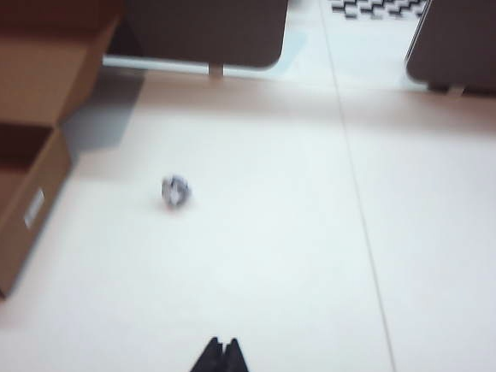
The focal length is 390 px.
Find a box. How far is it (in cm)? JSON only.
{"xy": [23, 214], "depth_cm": 37.1}
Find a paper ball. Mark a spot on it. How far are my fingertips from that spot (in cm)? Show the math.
Where the fingertips would meet: at (225, 355), depth ≈ 9.6 cm
Paper ball: at (174, 191), depth ≈ 43.6 cm
Ahead = object depth - fingertip depth = 43.6 - 9.6 = 34.0 cm
Right of the fingertips ≈ -8.9 cm
Down from the fingertips ≈ -5.2 cm
Straight-line distance = sqrt(ahead^2 + right^2 + down^2) = sqrt(34.0^2 + (-8.9)^2 + (-5.2)^2) = 35.5 cm
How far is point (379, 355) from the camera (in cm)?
35.8
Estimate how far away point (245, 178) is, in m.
0.494
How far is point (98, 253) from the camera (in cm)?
40.2
